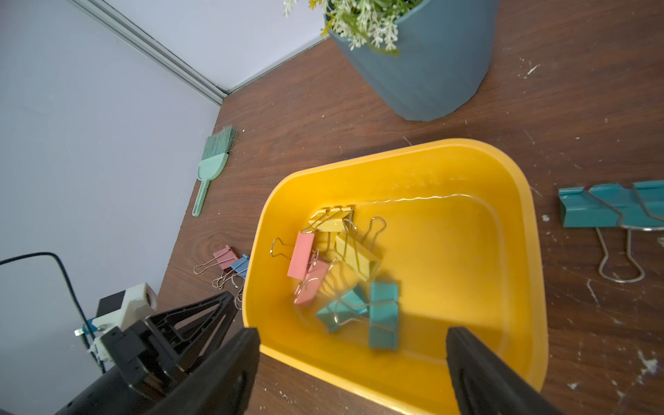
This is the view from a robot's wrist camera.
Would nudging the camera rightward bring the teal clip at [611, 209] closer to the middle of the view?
yes

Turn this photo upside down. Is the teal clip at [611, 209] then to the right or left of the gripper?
left

